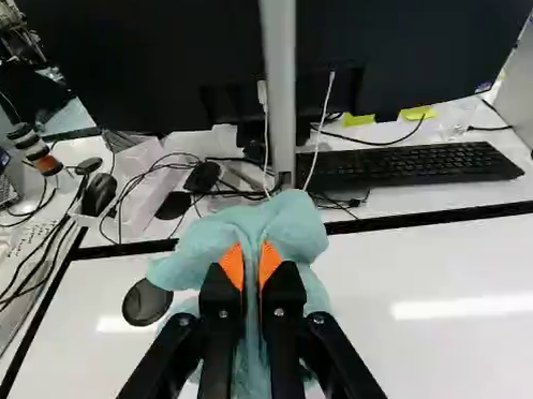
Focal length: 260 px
Next: overall length of the black keyboard. Round it. Tell me briefly.
Answer: Looks like 39 cm.
Ranking the monitor stand and the black keyboard by distance from the camera, which comes out farther? Answer in a sentence.
Answer: It's the black keyboard.
Along the viewing direction, how far away is the large black monitor? Round it. Tell me briefly.
Answer: Depth: 37 cm.
What depth does the camera see the round dark disc at? Round it. Answer in a sentence.
Answer: The depth is 42 cm.
